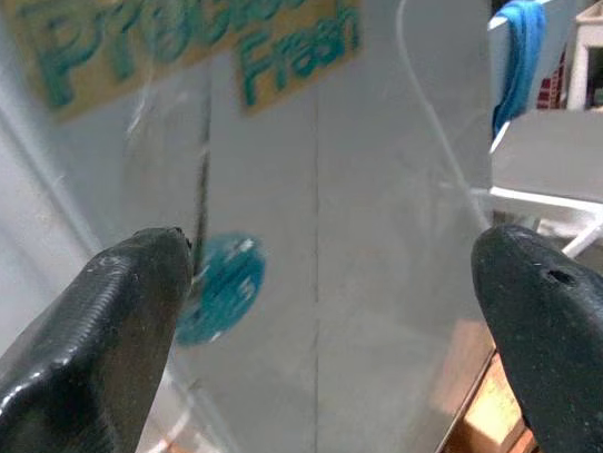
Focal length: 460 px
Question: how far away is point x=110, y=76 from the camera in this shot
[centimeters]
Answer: 17.3

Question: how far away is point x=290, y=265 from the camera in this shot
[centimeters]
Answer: 28.6

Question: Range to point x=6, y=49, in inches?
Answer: 5.8

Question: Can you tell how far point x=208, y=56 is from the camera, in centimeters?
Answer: 20.4

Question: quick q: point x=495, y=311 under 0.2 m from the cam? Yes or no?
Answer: Yes

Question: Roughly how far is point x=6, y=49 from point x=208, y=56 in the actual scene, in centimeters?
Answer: 8.1

